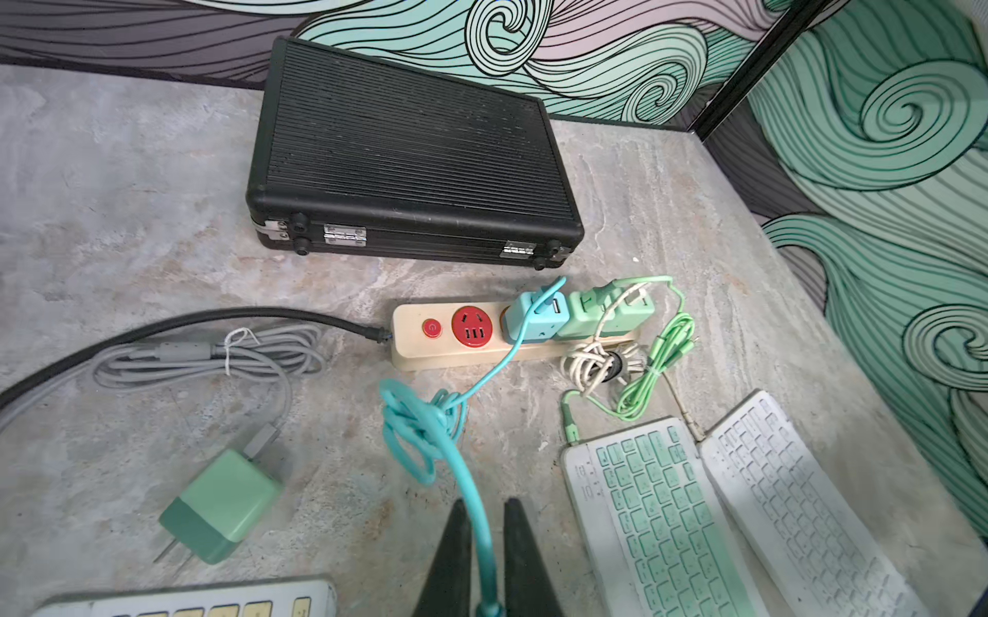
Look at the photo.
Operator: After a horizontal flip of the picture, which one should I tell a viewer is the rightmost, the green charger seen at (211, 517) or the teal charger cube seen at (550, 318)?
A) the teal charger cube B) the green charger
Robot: B)
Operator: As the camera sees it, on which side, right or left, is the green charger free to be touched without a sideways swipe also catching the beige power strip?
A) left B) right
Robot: A)
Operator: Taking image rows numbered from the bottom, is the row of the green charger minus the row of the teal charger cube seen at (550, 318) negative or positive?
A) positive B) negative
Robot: B)
